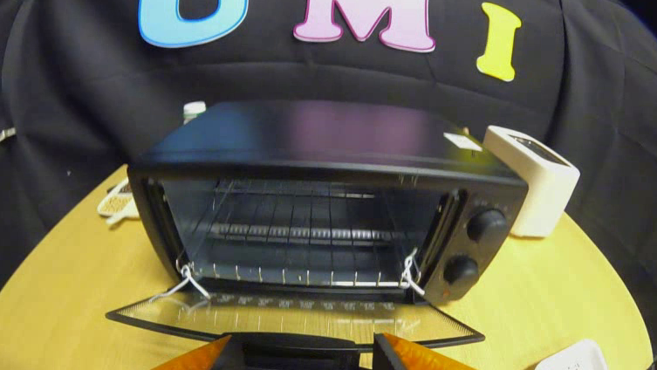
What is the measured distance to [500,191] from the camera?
0.212 meters

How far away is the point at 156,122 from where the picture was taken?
2.199 ft

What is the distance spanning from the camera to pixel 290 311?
0.921ft

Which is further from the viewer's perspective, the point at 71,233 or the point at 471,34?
the point at 471,34

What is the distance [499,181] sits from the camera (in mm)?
208

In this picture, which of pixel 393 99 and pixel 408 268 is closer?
pixel 408 268

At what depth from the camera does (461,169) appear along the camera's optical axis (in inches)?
8.26

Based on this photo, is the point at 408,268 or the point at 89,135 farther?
the point at 89,135

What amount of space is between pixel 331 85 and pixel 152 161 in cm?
58.5

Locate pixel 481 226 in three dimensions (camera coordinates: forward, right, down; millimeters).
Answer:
(221, 133, 37)

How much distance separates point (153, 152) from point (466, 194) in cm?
26.5

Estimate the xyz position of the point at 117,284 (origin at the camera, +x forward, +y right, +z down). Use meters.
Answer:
(0.289, -0.288, 0.144)

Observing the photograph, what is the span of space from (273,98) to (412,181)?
59.0 centimetres

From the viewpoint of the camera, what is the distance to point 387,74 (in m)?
0.691

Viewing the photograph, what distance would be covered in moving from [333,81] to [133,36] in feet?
1.854

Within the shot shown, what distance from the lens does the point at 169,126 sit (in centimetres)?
68.6

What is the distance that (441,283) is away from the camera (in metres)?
0.271
